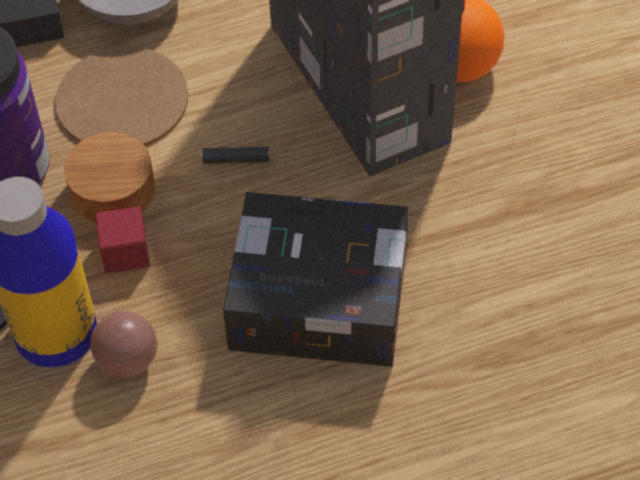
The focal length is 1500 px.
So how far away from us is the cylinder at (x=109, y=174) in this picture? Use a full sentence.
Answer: The photo places the cylinder at (x=109, y=174) at a depth of 96.2cm.
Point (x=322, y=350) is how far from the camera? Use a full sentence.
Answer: In camera coordinates, point (x=322, y=350) has a depth of 89.9cm.
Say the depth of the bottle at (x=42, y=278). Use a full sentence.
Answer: From the look of it, the bottle at (x=42, y=278) is 83.4cm from the camera.
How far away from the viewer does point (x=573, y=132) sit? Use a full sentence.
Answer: The photo places point (x=573, y=132) at a depth of 100.7cm.
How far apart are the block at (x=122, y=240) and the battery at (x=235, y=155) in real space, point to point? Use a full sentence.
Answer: Taking depth into account, the block at (x=122, y=240) and the battery at (x=235, y=155) are 10.6cm apart.
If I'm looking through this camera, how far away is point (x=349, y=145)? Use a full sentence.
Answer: Along the camera's viewing axis, point (x=349, y=145) is 100.2cm out.
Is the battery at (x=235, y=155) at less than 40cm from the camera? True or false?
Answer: false
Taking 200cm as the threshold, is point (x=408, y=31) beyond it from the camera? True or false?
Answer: false
